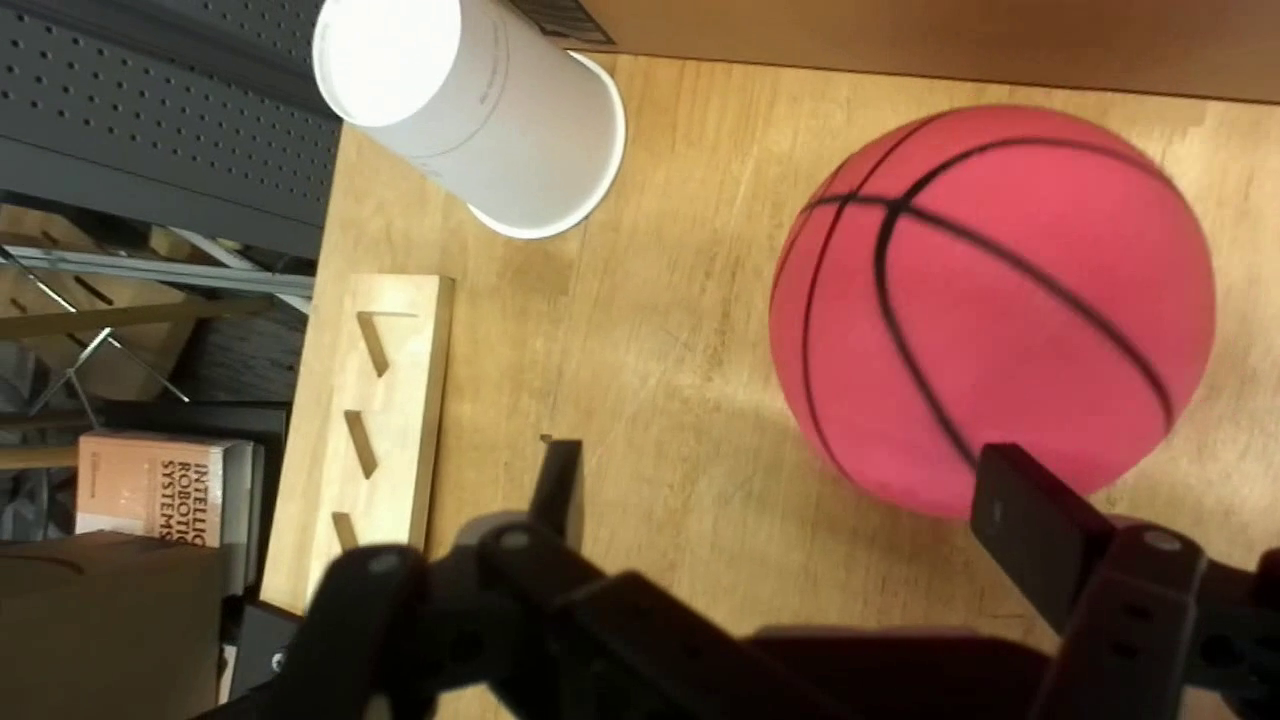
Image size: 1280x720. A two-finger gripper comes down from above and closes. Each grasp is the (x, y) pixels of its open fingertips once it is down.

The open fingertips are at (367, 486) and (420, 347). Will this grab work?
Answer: No

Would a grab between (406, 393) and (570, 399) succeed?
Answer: No

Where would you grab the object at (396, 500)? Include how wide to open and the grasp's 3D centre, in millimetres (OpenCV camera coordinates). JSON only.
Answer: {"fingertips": [[321, 427], [470, 431]], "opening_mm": 88, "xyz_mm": [-122, 32, 356]}

